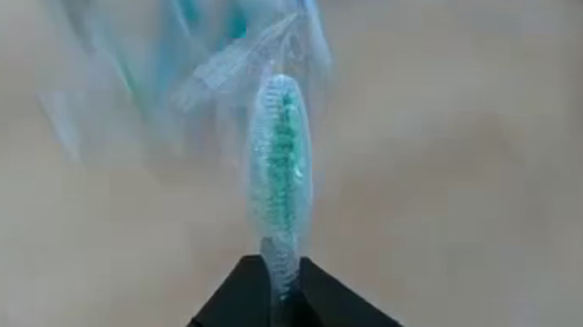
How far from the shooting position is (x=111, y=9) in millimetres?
342

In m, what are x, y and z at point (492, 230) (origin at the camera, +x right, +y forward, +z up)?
(0.120, 0.338, -0.041)

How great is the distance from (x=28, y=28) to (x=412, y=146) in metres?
0.25

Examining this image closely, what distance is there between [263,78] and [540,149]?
0.21 metres

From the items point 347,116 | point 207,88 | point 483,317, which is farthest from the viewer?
point 347,116

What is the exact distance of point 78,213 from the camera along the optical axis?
0.821ft

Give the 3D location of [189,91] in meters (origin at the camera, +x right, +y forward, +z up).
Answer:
(-0.063, 0.321, 0.043)

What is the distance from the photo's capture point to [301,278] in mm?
94

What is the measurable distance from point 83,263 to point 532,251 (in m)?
0.26

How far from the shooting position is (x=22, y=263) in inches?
8.91

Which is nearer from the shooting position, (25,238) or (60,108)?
(25,238)

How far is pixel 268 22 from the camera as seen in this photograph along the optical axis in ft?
1.26

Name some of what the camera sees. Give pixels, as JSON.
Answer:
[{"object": "wrapped green toothbrush", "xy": [278, 177]}]

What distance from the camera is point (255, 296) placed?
0.08m

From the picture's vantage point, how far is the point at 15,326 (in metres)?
0.21

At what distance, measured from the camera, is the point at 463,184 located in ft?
1.16

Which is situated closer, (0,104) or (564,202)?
(0,104)

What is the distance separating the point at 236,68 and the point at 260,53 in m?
0.02
